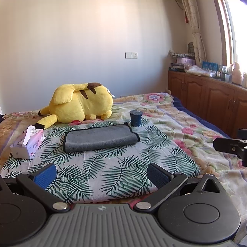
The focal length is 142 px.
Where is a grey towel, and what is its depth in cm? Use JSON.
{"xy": [99, 138], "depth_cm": 57.8}
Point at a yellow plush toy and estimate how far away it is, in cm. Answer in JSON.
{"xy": [80, 103], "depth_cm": 80.9}
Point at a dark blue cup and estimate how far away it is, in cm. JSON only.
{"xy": [136, 118], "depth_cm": 67.0}
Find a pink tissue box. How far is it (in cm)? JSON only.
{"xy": [28, 142], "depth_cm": 48.3}
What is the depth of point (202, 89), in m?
1.21
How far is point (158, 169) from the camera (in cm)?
11.4
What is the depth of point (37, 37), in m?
1.37
